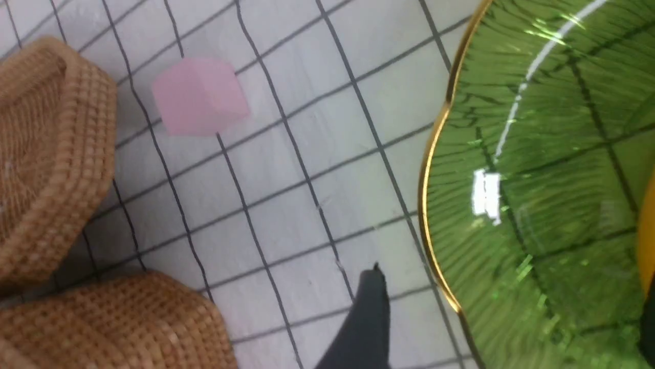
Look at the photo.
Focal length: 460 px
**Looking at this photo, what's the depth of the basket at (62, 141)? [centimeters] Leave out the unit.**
25.7

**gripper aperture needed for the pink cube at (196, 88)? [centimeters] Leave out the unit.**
5.0

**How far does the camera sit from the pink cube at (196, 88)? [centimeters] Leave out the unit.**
26.4

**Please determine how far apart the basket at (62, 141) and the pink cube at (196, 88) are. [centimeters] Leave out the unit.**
7.8

